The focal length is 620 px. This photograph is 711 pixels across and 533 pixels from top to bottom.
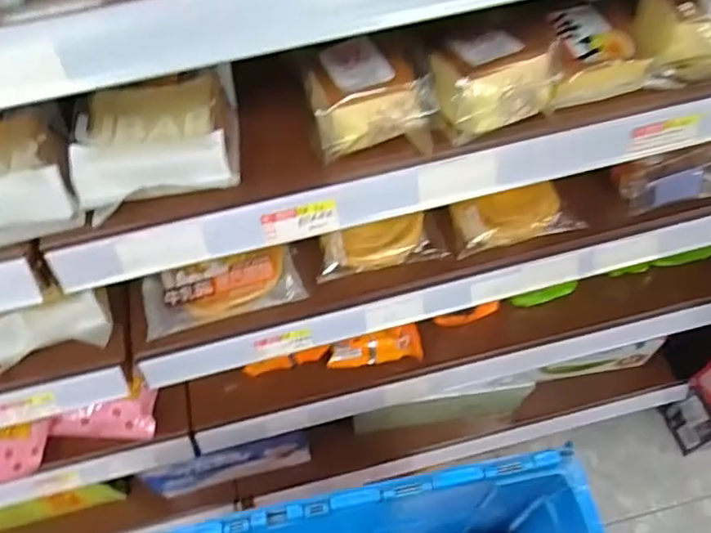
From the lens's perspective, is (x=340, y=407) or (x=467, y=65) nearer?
(x=467, y=65)

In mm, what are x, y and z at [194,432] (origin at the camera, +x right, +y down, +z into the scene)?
(-243, 249, 940)

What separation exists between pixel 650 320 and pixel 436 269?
556mm

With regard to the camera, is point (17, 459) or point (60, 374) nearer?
point (60, 374)

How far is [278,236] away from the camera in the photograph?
536mm

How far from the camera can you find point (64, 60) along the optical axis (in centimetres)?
35.4

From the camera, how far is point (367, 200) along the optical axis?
0.539 meters

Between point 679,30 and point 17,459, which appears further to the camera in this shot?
point 17,459

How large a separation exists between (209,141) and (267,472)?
0.853 metres

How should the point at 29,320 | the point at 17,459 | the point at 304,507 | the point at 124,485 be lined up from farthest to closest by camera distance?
1. the point at 124,485
2. the point at 17,459
3. the point at 29,320
4. the point at 304,507

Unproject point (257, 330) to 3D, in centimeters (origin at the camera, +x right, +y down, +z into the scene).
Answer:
(-11.4, 7.5, 72.5)

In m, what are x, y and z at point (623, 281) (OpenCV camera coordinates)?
(0.446, 0.025, 1.040)

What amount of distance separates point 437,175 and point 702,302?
0.728 m

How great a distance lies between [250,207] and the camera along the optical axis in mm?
522

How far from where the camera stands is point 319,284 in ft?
2.380

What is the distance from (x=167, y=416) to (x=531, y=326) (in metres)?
0.591

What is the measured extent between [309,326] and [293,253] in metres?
0.089

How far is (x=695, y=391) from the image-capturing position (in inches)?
48.64

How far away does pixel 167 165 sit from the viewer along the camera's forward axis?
0.497 m

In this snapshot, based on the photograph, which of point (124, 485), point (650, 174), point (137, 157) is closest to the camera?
point (137, 157)

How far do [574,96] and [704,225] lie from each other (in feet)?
1.166

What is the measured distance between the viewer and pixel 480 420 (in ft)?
4.095

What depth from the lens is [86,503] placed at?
3.804ft
